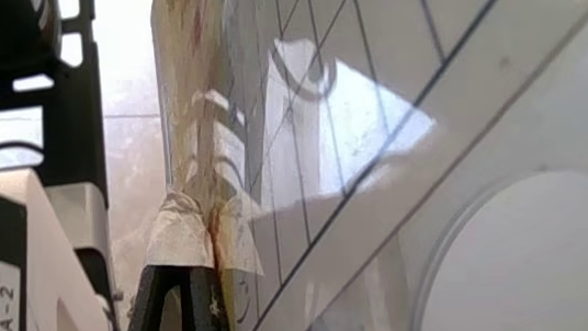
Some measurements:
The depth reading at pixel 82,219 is 491 mm.
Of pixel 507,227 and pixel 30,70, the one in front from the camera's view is pixel 30,70.
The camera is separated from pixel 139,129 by 1624 mm.
